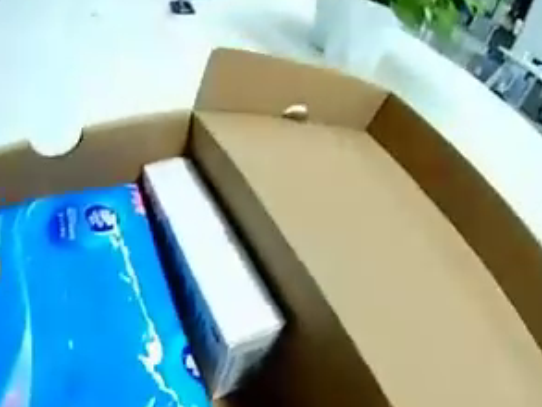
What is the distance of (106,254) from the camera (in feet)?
0.552

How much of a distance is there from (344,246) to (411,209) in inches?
3.34

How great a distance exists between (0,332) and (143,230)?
86 mm

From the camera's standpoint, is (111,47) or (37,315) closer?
(37,315)

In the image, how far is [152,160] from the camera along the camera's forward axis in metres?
0.214

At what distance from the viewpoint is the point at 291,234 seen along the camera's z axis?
0.158m

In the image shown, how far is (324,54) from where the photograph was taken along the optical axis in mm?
659

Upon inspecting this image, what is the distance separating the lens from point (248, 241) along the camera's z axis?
0.177m

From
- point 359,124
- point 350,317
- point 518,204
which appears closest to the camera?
point 350,317

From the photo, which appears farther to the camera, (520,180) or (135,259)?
(520,180)

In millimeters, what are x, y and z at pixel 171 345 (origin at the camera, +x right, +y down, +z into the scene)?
(-39, 56, 144)

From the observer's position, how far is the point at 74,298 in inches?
5.74

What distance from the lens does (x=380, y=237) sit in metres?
0.188

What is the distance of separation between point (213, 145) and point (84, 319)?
0.106 meters

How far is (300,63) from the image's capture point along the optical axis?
23.7 cm

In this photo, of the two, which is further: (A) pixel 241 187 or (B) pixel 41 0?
(B) pixel 41 0

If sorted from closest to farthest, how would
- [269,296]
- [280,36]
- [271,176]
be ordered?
[269,296] → [271,176] → [280,36]

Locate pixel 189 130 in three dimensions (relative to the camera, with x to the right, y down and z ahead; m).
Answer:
(-0.045, -0.043, 0.217)

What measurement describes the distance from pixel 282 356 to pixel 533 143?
848 mm

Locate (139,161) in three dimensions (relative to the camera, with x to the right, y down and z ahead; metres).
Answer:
(-0.072, -0.025, 0.210)

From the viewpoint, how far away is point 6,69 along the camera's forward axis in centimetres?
42.3

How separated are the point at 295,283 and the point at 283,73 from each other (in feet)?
0.459

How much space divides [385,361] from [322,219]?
72 millimetres
